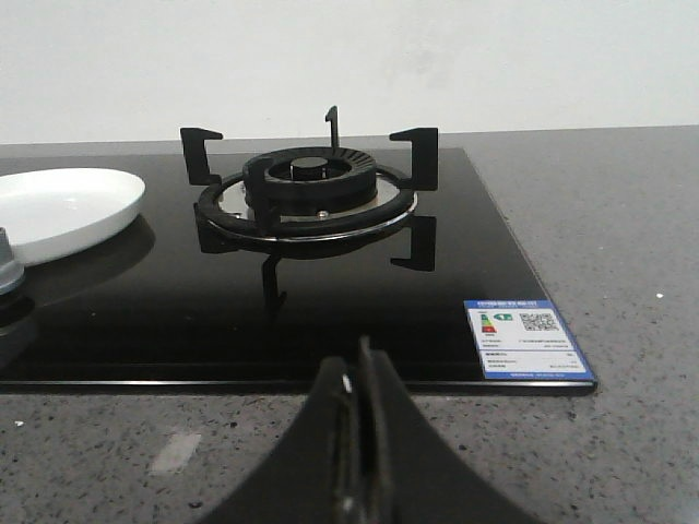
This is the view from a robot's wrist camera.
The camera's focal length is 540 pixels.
Question: What's the camera depth reading for the spot at [614, 452], in millimeters?
Answer: Approx. 204 millimeters

Question: Relative to the camera, is the spot at [668, 331] nearer than the spot at [286, 218]?
Answer: Yes

Question: farther from camera: the spot at [381, 58] or the spot at [197, 484]?
Answer: The spot at [381, 58]

